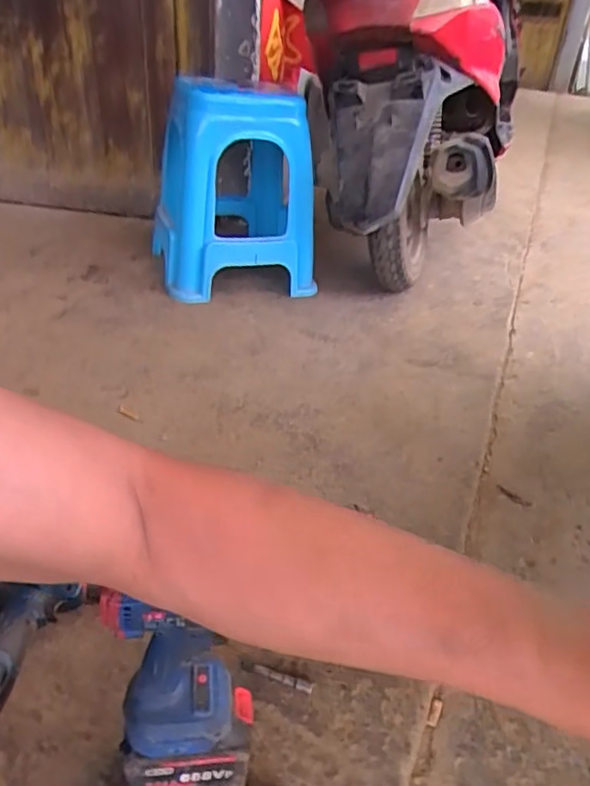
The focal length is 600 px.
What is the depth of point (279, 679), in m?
0.65
